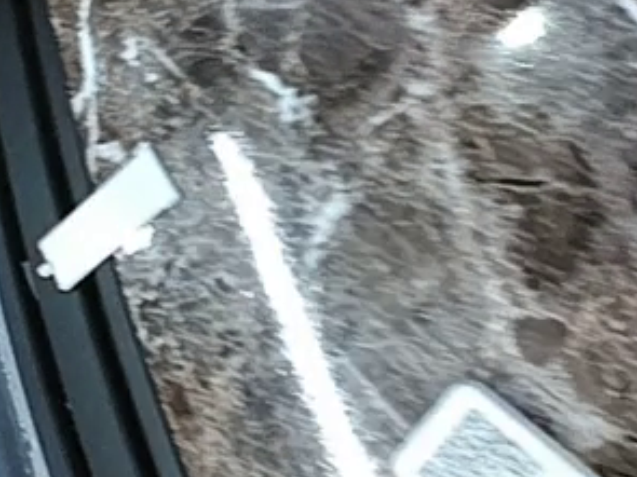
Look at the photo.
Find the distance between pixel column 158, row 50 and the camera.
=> About 27.7 centimetres.
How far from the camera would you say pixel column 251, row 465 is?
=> About 24.3 centimetres.
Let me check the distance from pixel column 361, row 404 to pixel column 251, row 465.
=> About 4.4 centimetres.
